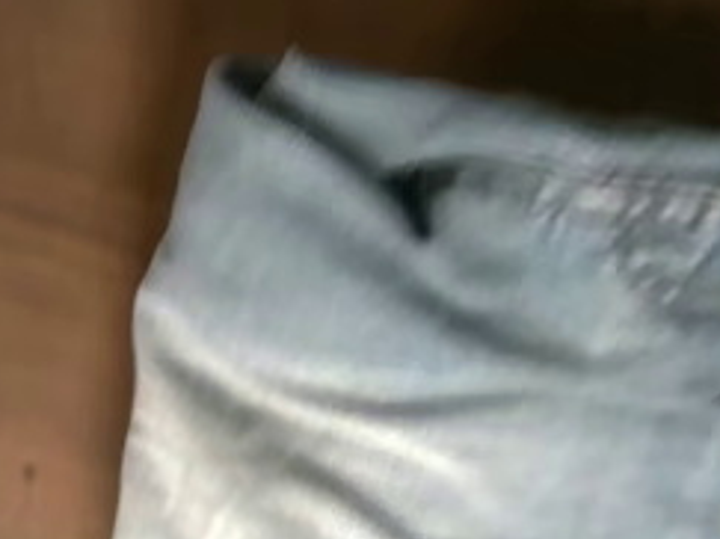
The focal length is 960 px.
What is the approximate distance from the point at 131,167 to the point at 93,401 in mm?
78

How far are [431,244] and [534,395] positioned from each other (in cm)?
5.1

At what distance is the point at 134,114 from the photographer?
29.9 centimetres

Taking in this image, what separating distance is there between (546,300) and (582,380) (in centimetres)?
2.4

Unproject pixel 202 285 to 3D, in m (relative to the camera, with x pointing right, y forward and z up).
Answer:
(-0.038, 0.234, -0.004)

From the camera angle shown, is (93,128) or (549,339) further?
(93,128)

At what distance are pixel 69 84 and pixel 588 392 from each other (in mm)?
178

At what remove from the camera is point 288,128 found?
0.214 m

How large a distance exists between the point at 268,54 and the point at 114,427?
12.9 cm

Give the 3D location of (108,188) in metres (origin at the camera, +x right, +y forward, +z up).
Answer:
(-0.080, 0.301, 0.026)

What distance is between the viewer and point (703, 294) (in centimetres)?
23.6

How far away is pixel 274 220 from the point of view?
0.219m

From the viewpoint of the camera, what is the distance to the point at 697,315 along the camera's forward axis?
9.41 inches

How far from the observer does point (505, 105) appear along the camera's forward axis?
21.9 centimetres

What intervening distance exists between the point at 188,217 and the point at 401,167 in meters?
0.052

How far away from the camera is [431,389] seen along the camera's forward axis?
0.240m

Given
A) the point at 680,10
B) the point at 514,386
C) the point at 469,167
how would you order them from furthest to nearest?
1. the point at 680,10
2. the point at 514,386
3. the point at 469,167

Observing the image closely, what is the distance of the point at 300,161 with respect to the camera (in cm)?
21.2

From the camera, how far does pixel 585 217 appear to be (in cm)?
22.0

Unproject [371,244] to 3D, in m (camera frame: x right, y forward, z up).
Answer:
(0.002, 0.218, 0.005)

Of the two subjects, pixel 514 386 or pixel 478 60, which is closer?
pixel 514 386

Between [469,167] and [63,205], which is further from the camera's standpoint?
[63,205]

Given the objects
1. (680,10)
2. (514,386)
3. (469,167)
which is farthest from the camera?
(680,10)
